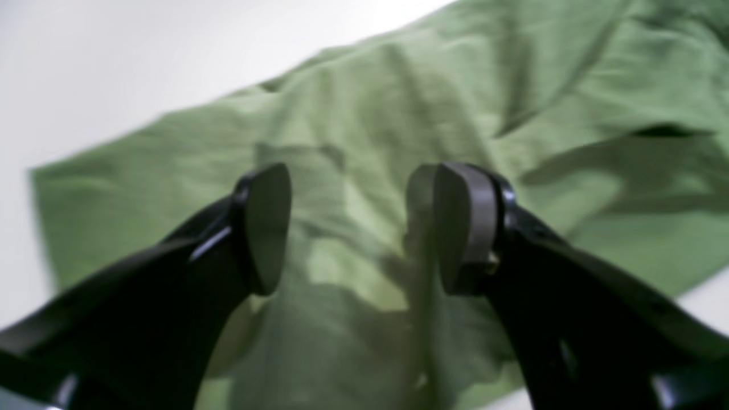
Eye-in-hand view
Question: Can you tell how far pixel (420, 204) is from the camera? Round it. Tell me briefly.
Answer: It's about 6 inches away.

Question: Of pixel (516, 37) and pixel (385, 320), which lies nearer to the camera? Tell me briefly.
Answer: Closer: pixel (385, 320)

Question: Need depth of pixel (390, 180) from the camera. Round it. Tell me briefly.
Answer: Depth: 6 inches.

